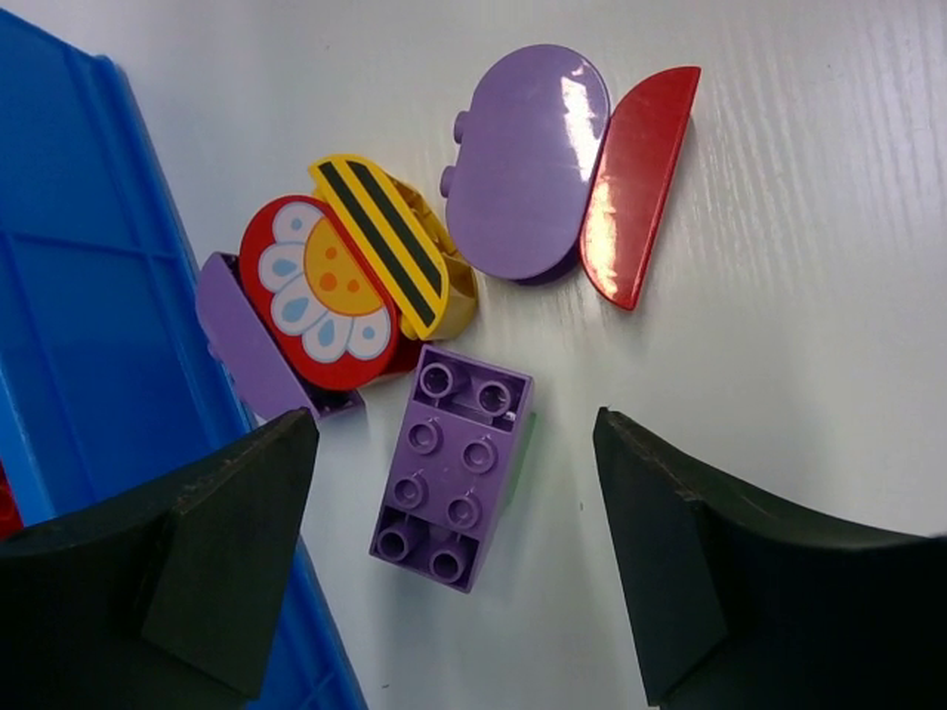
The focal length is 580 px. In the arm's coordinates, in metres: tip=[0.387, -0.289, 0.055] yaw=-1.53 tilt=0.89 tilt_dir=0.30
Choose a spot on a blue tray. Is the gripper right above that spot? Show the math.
Blue tray: pixel (116, 398)
Going straight down, the gripper lands at: (463, 423)
Error right in the picture: about -0.098 m
Error up in the picture: about 0.007 m
Picture right, in the arm's axes = (cos(yaw), sin(yaw)) = (cos(-1.53), sin(-1.53)) = (0.041, -0.999)
Picture up, in the arm's axes = (-sin(yaw), cos(yaw)) = (0.999, 0.041)
Move = error right * picture right + error up * picture up = -0.098 * (0.041, -0.999) + 0.007 * (0.999, 0.041) = (0.003, 0.098) m
Target = tip + move = (0.387, -0.289) + (0.003, 0.098) = (0.390, -0.191) m
Length of the move = sqrt(0.003^2 + 0.098^2) = 0.098 m
Lined up (within 0.02 m)? 0.098 >= 0.02, so no
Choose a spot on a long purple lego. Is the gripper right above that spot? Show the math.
Long purple lego: pixel (268, 385)
Going straight down, the gripper lands at: (463, 423)
Error right in the picture: about -0.065 m
Error up in the picture: about 0.010 m
Picture right, in the arm's axes = (cos(yaw), sin(yaw)) = (cos(-1.53), sin(-1.53)) = (0.041, -0.999)
Picture up, in the arm's axes = (-sin(yaw), cos(yaw)) = (0.999, 0.041)
Move = error right * picture right + error up * picture up = -0.065 * (0.041, -0.999) + 0.010 * (0.999, 0.041) = (0.007, 0.065) m
Target = tip + move = (0.387, -0.289) + (0.007, 0.065) = (0.394, -0.224) m
Length of the move = sqrt(0.007^2 + 0.065^2) = 0.065 m
Lined up (within 0.02 m)? 0.065 >= 0.02, so no
